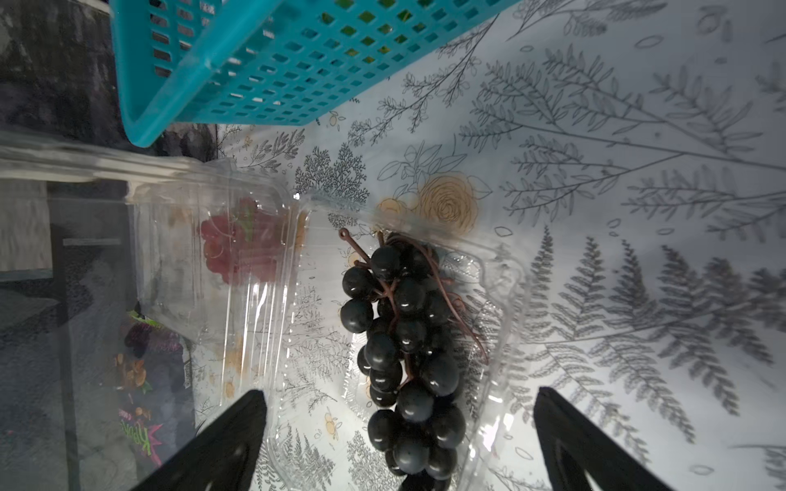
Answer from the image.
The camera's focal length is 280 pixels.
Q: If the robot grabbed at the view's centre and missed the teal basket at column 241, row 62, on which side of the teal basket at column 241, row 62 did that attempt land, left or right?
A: right
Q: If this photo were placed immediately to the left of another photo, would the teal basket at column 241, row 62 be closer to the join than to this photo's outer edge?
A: no
